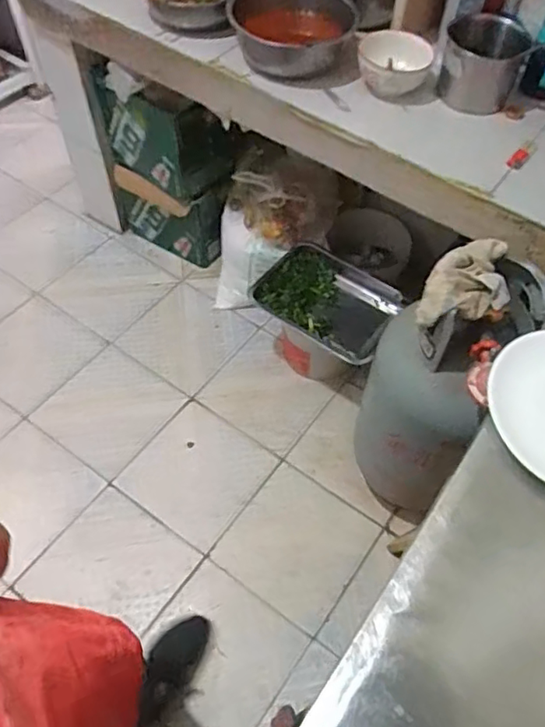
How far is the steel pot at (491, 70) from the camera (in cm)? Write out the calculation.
Edge pixels: (485, 13), (485, 115)
Actual span: about 18.4 cm
Span in pixels = 115 - 13 = 102 px
Focal length: about 590 px
Distance = focal length * actual span / span in pixels = 590 * 18.4 / 102 = 106.4 cm
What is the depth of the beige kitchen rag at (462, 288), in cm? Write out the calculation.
Edge pixels: (420, 299), (509, 299)
Actual span: about 14.3 cm
Span in pixels = 509 - 420 = 89 px
Distance = focal length * actual span / span in pixels = 590 * 14.3 / 89 = 94.8 cm
